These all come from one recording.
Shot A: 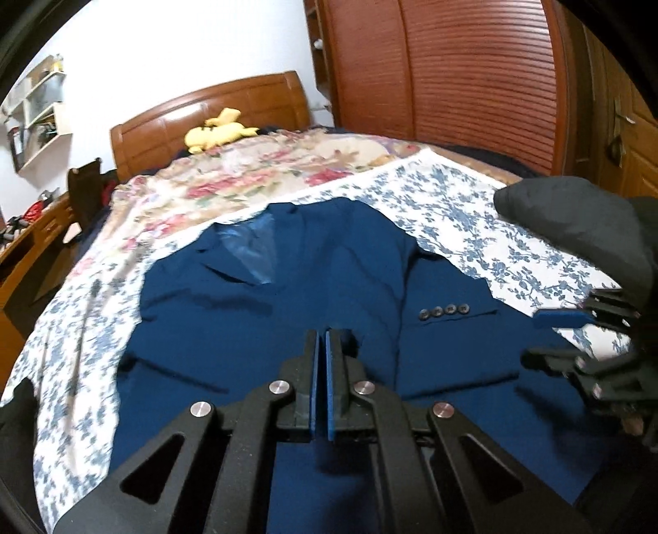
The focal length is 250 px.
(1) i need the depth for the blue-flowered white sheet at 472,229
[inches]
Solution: 14.7 in
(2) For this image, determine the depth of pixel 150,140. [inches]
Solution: 46.4 in
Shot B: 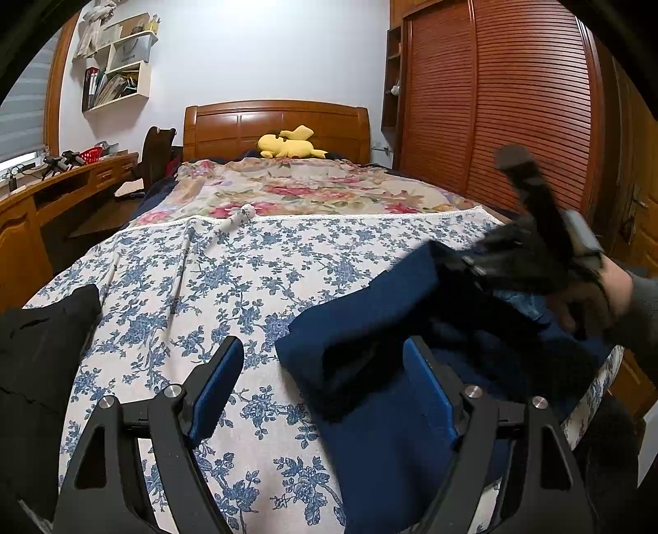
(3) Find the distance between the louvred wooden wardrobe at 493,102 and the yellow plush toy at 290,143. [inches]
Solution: 48.4 in
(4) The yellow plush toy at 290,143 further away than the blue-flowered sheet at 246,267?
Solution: yep
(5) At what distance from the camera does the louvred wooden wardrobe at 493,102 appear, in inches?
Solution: 29.8 in
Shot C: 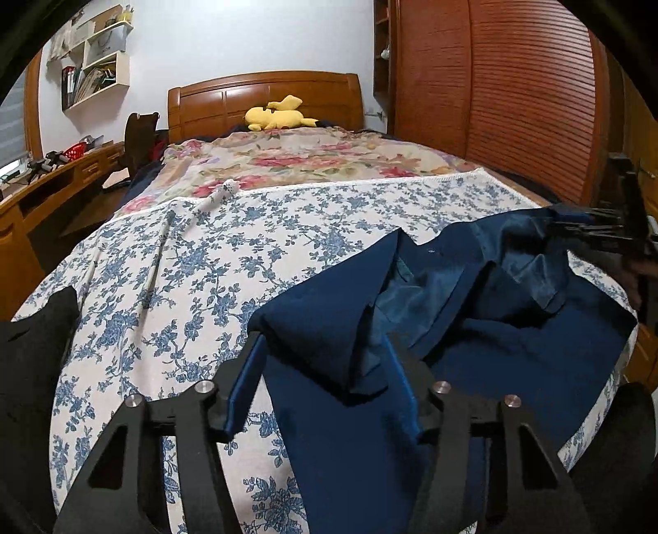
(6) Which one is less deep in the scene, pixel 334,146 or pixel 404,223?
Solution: pixel 404,223
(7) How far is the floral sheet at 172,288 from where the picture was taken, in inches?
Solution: 11.4 in
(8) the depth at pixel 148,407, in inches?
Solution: 2.4 in
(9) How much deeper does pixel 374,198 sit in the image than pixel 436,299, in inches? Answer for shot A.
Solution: 9.8 in
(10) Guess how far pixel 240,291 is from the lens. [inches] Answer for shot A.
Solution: 12.1 in
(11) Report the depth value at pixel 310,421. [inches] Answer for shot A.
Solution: 2.6 in
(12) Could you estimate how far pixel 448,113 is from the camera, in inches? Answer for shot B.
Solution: 41.8 in
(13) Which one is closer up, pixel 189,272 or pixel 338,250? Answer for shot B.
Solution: pixel 189,272
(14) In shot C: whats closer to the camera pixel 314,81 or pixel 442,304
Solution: pixel 442,304
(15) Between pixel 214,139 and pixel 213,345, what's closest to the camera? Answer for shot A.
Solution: pixel 213,345
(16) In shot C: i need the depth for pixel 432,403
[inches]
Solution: 2.7 in
